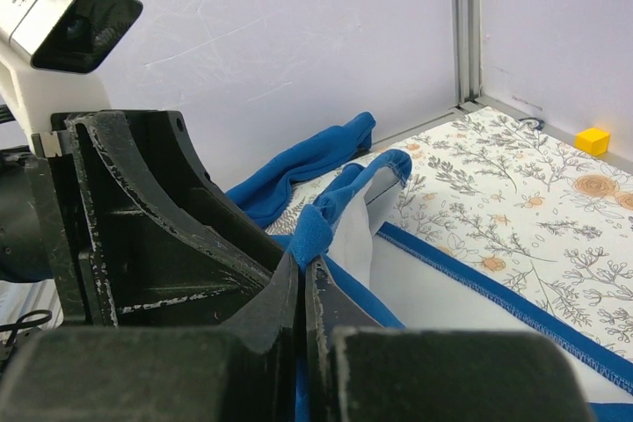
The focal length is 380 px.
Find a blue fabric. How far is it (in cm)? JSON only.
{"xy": [260, 195], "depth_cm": 54.6}
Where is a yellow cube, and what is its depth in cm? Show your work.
Pixel: (592, 140)
Edges: (576, 135), (607, 146)
Span in pixels = √((607 − 576)² + (146 − 135)²) = 33 px
Physical span ≈ 3.9 cm
Depth = focal length × physical span ÷ span in pixels = 380 × 3.9 ÷ 33 = 44.9 cm
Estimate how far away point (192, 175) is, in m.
0.19
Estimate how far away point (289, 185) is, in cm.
56.4
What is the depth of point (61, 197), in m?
0.14
